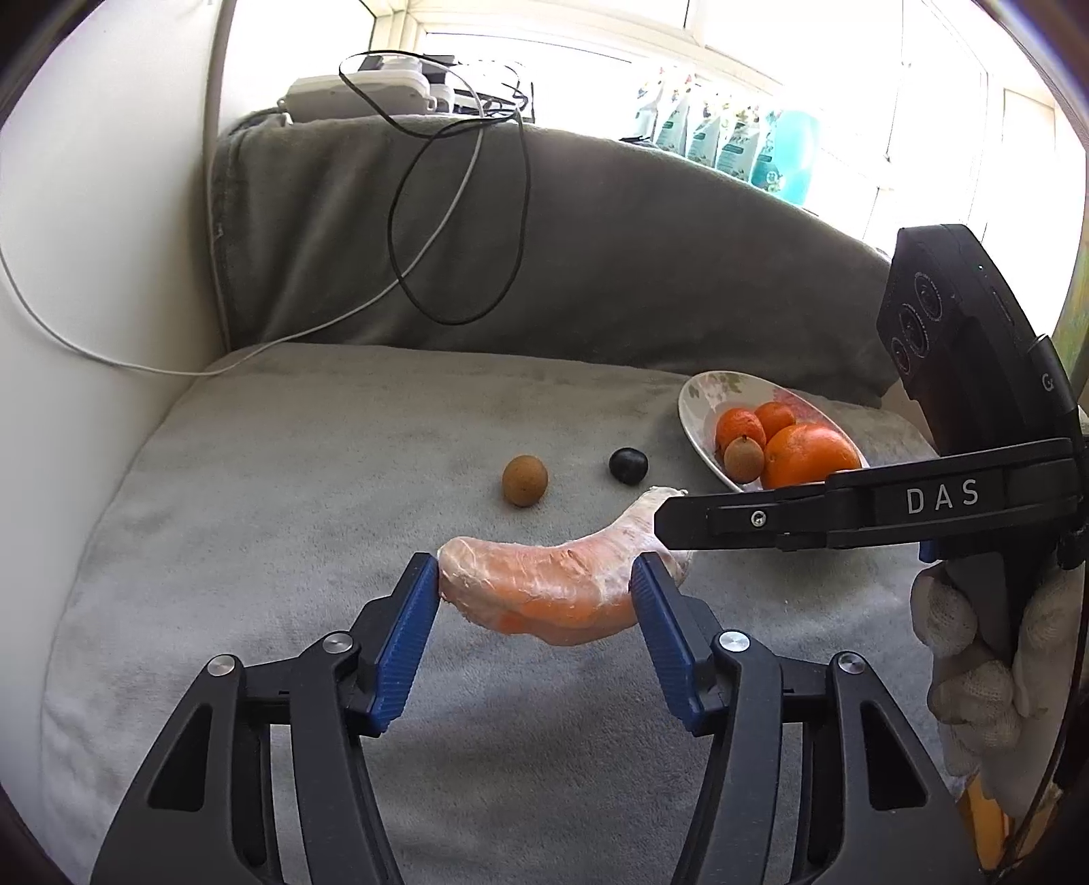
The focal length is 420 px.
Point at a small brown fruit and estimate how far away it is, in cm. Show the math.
Position in the image: (527, 474)
Endpoints: (512, 504), (535, 457)
Span in the image = √((535 - 512)² + (504 - 457)²) = 52 px
Real span ≈ 2.8 cm
Depth = focal length × real span / span in the image = 420 × 2.8 / 52 = 22.6 cm
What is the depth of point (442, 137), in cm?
22.9
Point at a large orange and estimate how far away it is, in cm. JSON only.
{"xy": [803, 453], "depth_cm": 21.1}
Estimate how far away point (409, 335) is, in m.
0.342
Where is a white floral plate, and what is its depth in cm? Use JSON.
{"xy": [708, 395], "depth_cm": 30.6}
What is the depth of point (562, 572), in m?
0.121
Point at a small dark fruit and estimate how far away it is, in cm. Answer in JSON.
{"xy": [629, 465], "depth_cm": 24.5}
